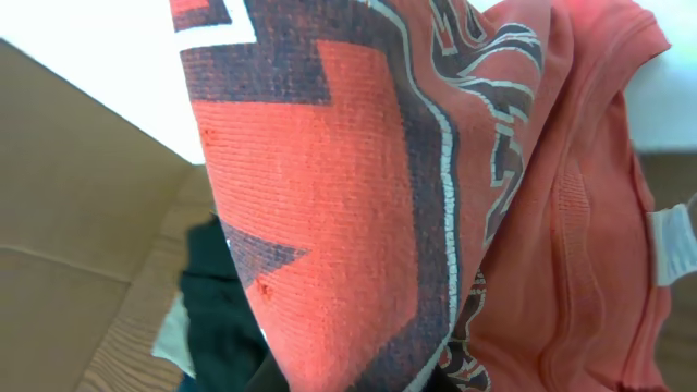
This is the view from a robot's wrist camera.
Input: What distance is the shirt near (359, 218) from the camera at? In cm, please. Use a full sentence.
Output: The z-distance from the camera to the shirt near (359, 218) is 6.4 centimetres.
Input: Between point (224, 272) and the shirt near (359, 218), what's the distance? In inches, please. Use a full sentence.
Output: From point (224, 272) to the shirt near (359, 218) it is 8.3 inches.
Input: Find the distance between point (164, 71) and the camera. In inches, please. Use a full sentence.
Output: The camera is separated from point (164, 71) by 16.4 inches.
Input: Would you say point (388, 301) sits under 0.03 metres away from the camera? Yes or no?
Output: no
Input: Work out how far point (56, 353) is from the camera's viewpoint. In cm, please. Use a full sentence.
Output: Point (56, 353) appears at a camera distance of 46.5 centimetres.
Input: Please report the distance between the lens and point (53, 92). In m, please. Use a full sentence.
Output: In this image, the depth of point (53, 92) is roughly 0.452 metres.
